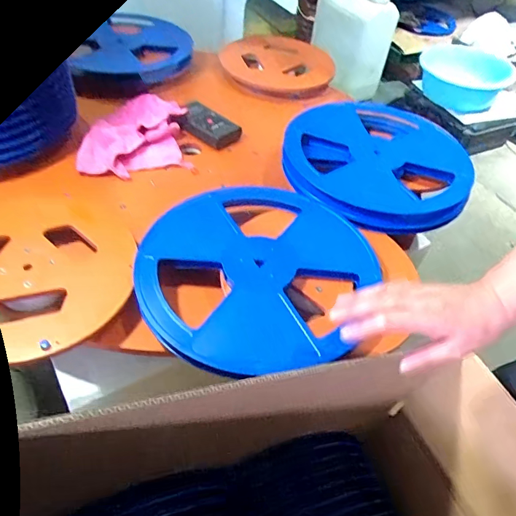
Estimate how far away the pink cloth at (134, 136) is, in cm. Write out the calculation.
Edges: (75, 166), (193, 166)
True size ≈ 22.7 cm
Size in pixels = 193 - 75 = 118 px
Focal length ≈ 450 px
Depth = focal length × true size / size in pixels = 450 × 22.7 / 118 = 86.6 cm
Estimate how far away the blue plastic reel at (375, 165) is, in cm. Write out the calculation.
Edges: (283, 137), (469, 198)
True size ≈ 34.6 cm
Size in pixels = √((469 - 283)² + (198 - 137)²) = 196 px
Depth = focal length × true size / size in pixels = 450 × 34.6 / 196 = 79.4 cm
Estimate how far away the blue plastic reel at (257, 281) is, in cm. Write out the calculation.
Edges: (133, 278), (382, 278)
True size ≈ 34.1 cm
Size in pixels = 382 - 133 = 249 px
Depth = focal length × true size / size in pixels = 450 × 34.1 / 249 = 61.6 cm
